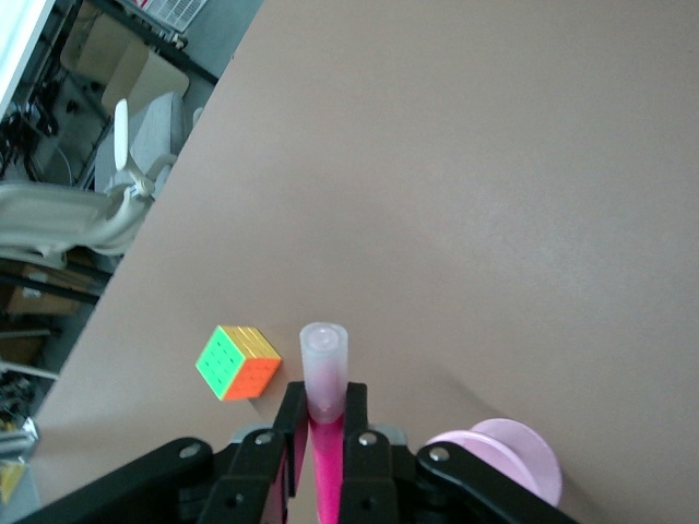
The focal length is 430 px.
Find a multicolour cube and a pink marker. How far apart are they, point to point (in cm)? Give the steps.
Multicolour cube: at (238, 362), depth ≈ 45.4 cm
Pink marker: at (323, 341), depth ≈ 14.2 cm
Difference across the image ≈ 13.7 cm
Depth difference = 45.4 − 14.2 = 31.2 cm
Total distance = √(difference across the image² + depth difference²) = √(13.7² + 31.2²) = 34.1 cm
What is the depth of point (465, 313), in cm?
38.8
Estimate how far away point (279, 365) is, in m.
0.499
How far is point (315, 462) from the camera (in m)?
0.169
